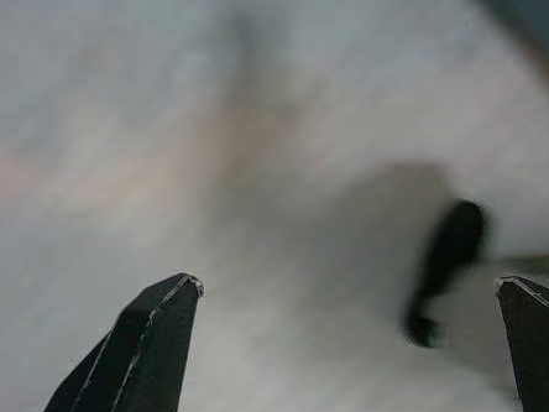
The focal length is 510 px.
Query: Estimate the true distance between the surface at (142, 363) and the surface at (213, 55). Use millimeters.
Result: 595 millimetres
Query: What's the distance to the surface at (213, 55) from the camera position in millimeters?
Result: 633 millimetres
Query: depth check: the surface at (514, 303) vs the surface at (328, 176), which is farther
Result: the surface at (328, 176)
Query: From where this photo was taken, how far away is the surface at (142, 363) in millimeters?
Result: 78 millimetres
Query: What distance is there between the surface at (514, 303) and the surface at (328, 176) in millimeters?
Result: 520 millimetres
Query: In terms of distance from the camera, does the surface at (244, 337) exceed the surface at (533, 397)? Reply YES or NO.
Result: YES
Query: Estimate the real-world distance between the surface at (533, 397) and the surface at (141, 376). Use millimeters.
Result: 73 millimetres
